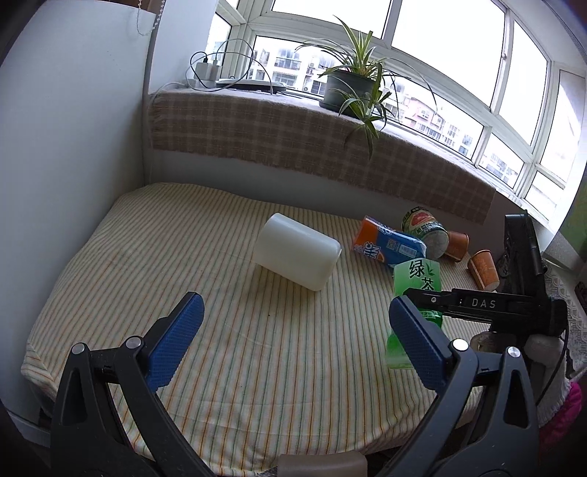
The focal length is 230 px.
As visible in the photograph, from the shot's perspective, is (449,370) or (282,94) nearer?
(449,370)

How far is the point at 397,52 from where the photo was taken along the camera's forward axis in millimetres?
818

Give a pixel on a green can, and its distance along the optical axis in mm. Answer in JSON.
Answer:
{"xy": [427, 231], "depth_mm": 375}

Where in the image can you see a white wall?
[73, 147]

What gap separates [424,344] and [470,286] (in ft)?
1.546

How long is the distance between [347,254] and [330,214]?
16.1 centimetres

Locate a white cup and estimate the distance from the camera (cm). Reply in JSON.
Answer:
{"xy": [297, 257], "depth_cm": 26.3}

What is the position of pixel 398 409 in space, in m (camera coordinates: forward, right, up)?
(0.173, 0.116, -0.197)

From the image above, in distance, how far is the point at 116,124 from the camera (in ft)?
0.991

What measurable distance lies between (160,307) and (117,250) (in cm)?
12.2

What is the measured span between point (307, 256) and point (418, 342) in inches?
7.51

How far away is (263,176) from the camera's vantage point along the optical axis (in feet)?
1.561

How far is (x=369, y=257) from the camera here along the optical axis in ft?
1.270

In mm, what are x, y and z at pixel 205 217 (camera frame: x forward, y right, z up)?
(369, -154, 27)

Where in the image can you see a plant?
(352, 84)

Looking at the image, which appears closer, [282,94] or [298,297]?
[298,297]

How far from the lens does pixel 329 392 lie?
0.186 m

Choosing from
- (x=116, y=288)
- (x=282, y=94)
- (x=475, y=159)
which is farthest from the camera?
(x=475, y=159)

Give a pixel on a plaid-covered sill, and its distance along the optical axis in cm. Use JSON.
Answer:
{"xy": [294, 136], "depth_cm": 42.2}

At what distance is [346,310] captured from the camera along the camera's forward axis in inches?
11.12

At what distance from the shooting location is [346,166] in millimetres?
459

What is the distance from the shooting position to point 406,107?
1037 millimetres
